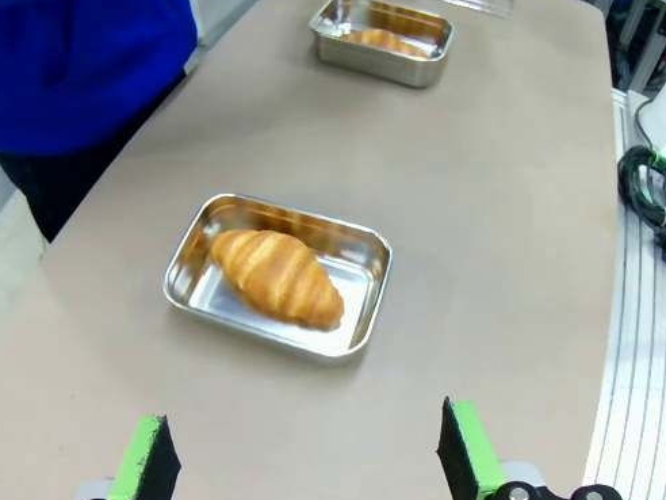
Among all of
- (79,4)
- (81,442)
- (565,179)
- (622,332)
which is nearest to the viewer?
(81,442)

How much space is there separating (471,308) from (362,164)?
0.206 metres

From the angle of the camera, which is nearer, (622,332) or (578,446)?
(578,446)

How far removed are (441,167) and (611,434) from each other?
0.403m

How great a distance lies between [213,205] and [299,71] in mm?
287

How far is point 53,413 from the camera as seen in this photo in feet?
1.278

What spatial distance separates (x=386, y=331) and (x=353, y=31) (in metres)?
0.470

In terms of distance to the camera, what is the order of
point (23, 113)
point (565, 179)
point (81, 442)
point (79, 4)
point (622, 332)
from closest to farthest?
point (81, 442), point (79, 4), point (23, 113), point (565, 179), point (622, 332)

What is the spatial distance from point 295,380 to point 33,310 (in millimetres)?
285

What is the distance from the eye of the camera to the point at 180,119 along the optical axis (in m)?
0.591

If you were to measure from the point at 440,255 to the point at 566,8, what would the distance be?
2.215 ft

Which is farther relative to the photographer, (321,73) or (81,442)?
(321,73)

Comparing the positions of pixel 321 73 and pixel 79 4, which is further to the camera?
pixel 321 73

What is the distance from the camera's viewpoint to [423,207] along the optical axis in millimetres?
530

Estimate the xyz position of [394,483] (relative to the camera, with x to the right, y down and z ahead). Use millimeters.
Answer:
(54, 194, 379)

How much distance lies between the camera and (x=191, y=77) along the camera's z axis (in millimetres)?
636

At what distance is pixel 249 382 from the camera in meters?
0.420

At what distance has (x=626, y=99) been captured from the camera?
0.881 meters

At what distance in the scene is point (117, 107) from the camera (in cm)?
53.2

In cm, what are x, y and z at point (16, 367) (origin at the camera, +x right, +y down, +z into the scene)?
(-31.4, 11.5, 41.0)

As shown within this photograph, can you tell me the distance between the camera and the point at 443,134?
1.943ft

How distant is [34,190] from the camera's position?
583 mm

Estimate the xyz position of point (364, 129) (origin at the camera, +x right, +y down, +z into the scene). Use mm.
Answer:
(40, -148, 591)
